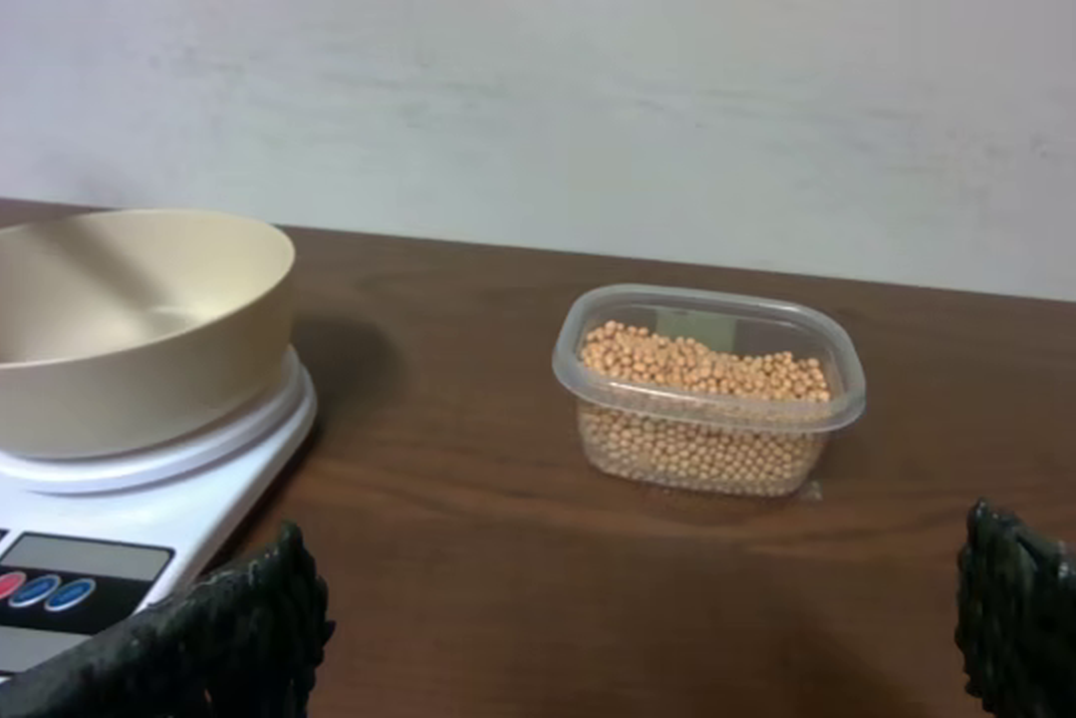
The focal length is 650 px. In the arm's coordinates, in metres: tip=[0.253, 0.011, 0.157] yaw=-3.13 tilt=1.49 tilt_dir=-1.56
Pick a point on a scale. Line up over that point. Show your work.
Scale: at (116, 525)
Spot straight below the gripper: below the image
Gap right in the image ≈ -0.210 m
Gap up in the image ≈ 0.134 m
Image right, in the arm's axes = (cos(yaw), sin(yaw)) = (cos(-3.13), sin(-3.13)) = (-1.000, -0.012)
Image up, in the arm's axes = (-sin(yaw), cos(yaw)) = (0.012, -1.000)
Move = gap right × image right + gap up × image up = -0.210 × (-1.000, -0.012) + 0.134 × (0.012, -1.000) = (0.212, -0.131) m
Goal = tip + move = (0.253, 0.011) + (0.212, -0.131) = (0.465, -0.120) m
Length of the move = √(0.212² + (-0.131)²) = 0.249 m
Lined up before the move (within 0.02 m)? 0.249 ≥ 0.02, so no
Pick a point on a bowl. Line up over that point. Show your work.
Bowl: at (142, 292)
Spot straight below the gripper: below the image
Gap right in the image ≈ -0.273 m
Gap up in the image ≈ 0.266 m
Image right, in the arm's axes = (cos(yaw), sin(yaw)) = (cos(-3.13), sin(-3.13)) = (-1.000, -0.012)
Image up, in the arm's axes = (-sin(yaw), cos(yaw)) = (0.012, -1.000)
Move = gap right × image right + gap up × image up = -0.273 × (-1.000, -0.012) + 0.266 × (0.012, -1.000) = (0.276, -0.263) m
Goal = tip + move = (0.253, 0.011) + (0.276, -0.263) = (0.529, -0.252) m
Length of the move = √(0.276² + (-0.263)²) = 0.381 m
Lined up before the move (within 0.02 m)? 0.381 ≥ 0.02, so no
